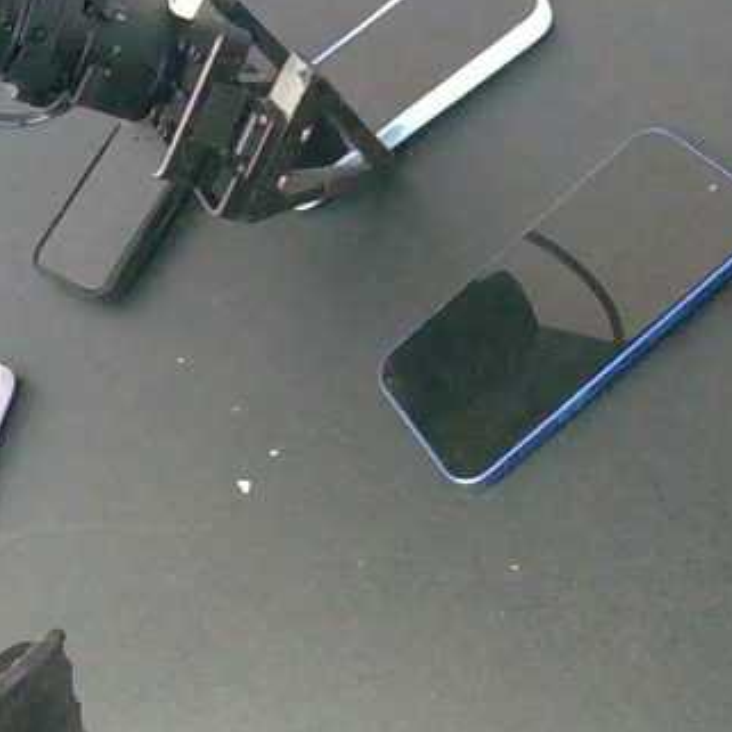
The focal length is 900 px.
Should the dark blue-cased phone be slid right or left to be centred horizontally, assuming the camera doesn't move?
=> Left.
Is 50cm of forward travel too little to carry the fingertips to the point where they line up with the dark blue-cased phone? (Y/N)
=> N.
